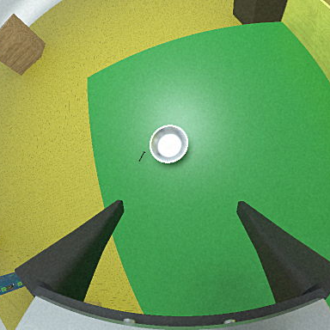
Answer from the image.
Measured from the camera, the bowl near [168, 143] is 37.8 cm away.
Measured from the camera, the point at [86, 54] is 138.9 cm away.
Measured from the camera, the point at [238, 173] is 33.7 cm away.
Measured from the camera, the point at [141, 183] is 38.3 cm away.
